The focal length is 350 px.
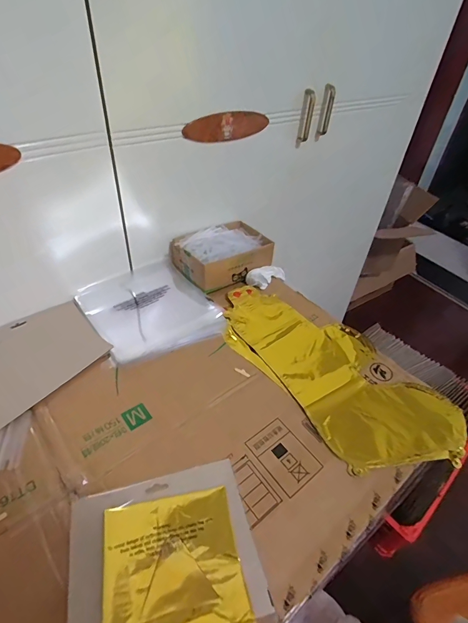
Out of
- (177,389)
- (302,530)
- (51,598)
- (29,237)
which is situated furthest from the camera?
(29,237)

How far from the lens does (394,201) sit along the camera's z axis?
1.664 m

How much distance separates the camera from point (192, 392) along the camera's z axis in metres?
0.548

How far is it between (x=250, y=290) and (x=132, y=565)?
504 millimetres

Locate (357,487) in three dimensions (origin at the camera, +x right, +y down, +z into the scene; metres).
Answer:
(0.164, 0.233, 0.463)

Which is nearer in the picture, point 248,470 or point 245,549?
point 245,549

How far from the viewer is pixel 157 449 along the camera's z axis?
47.9 centimetres

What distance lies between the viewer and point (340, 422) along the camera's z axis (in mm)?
526

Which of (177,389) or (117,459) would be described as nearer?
(117,459)

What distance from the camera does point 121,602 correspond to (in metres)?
0.345

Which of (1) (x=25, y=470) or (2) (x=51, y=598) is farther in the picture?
(1) (x=25, y=470)

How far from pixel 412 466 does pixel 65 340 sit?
0.622 metres

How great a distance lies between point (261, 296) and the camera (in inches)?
28.96

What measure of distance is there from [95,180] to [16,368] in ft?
1.172

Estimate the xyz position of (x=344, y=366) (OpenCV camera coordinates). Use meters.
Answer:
(0.193, 0.096, 0.608)

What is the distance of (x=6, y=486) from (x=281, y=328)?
0.468 meters

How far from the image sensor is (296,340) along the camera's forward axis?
638mm

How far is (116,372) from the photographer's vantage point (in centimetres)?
56.8

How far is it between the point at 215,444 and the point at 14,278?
44.6 centimetres

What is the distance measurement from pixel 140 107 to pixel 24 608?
2.222ft

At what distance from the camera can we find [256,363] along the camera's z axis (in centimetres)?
59.9

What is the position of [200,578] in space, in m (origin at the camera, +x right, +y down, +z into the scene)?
(-0.034, 0.278, 0.366)

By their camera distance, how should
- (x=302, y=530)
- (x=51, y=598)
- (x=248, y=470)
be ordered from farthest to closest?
(x=248, y=470) → (x=302, y=530) → (x=51, y=598)
